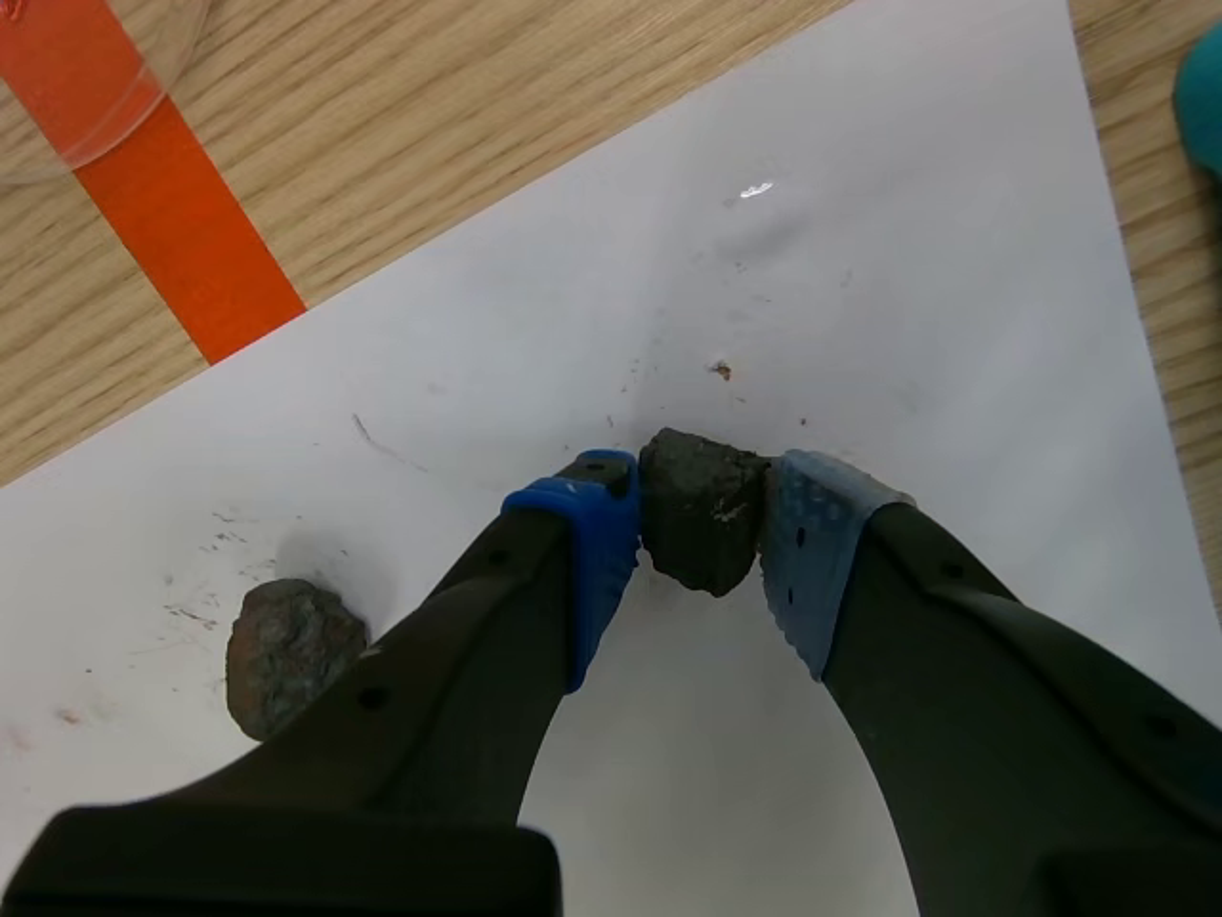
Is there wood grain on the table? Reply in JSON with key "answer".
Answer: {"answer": "yes"}
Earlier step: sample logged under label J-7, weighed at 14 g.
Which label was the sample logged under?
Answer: J-7
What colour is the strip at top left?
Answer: Orange-red
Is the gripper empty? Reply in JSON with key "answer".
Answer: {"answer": "no"}
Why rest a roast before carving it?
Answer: Resting helps the meat keep its juices when it is cut.
